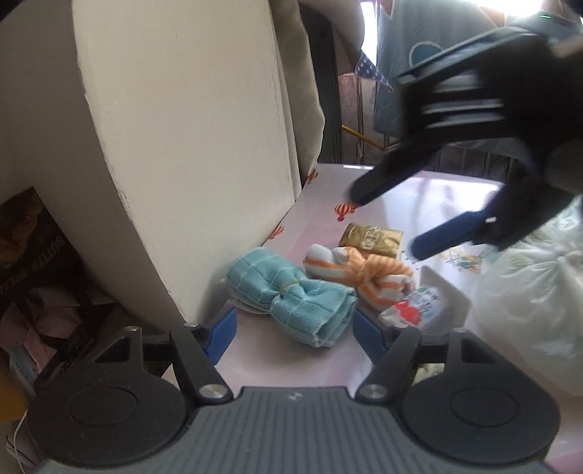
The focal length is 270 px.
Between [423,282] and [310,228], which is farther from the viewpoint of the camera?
[310,228]

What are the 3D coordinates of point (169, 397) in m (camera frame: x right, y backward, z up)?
(-0.031, -0.054, -0.037)

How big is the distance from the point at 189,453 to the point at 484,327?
28.6 cm

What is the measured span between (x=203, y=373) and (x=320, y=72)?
0.749 m

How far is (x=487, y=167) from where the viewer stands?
1185 mm

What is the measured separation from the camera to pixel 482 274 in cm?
28.0

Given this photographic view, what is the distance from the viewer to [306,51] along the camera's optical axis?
38.4 centimetres

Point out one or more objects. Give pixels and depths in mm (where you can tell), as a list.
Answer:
- gold packet (371, 237): 323 mm
- table (455, 197): 419 mm
- bulky pale plastic bag (528, 291)
- tissue pack (419, 306): 213 mm
- orange-striped cloth (356, 269): 281 mm
- tall white board (181, 145): 226 mm

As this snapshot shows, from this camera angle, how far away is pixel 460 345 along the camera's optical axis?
0.249 ft

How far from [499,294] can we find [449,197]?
0.864ft

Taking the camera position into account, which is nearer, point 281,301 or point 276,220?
point 281,301

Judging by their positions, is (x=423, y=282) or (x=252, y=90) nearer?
(x=423, y=282)

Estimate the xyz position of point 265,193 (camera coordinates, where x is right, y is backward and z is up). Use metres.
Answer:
(-0.043, -0.384, 0.079)

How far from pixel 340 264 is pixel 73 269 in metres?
0.446

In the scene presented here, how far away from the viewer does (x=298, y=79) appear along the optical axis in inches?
15.91

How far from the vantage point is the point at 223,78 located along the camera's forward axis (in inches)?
9.84

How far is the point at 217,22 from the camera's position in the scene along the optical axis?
211 millimetres

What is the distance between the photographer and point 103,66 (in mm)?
125
